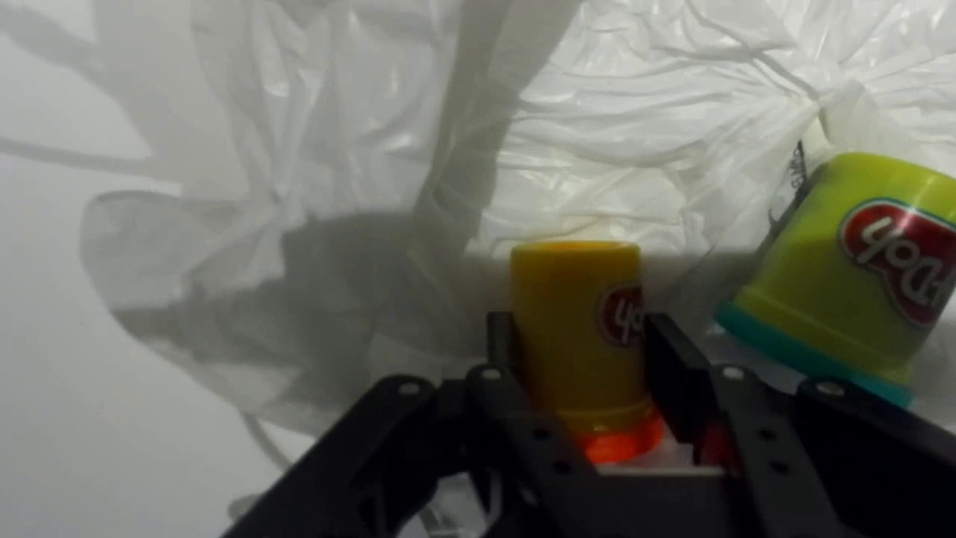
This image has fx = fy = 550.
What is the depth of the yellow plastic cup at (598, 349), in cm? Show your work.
Real size ≈ 3.2 cm
Endpoints: (523, 360), (641, 344)
Size in the image = √((641 − 523)² + (360 − 344)²) = 119 px
Distance = focal length × real size ÷ size in the image = 550 × 3.2 ÷ 119 = 14.8 cm
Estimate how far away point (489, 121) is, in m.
0.168
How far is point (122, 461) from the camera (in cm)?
25.2
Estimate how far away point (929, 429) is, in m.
0.105
